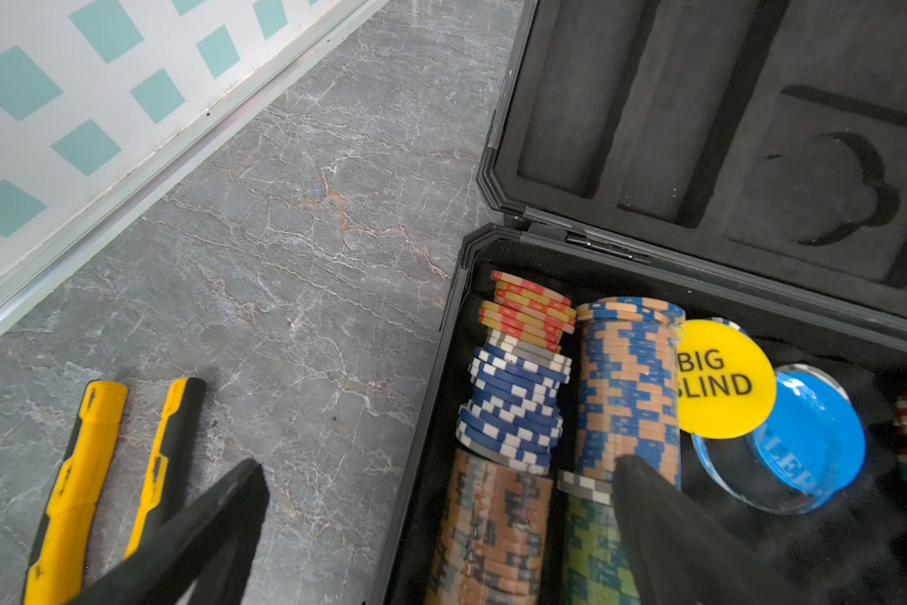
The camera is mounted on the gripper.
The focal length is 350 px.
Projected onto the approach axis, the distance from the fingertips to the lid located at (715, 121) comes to 4.9 in.
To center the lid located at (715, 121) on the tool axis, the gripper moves 5.4 in right and 2.9 in up.
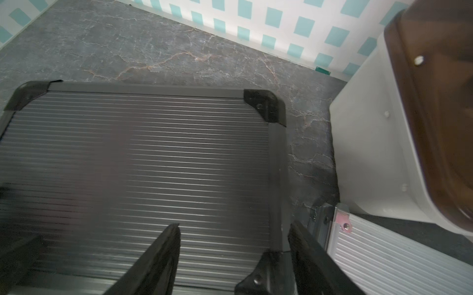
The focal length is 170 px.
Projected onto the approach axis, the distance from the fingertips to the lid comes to 3.4 in.
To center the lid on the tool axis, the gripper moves 5.9 in right and 3.3 in up.
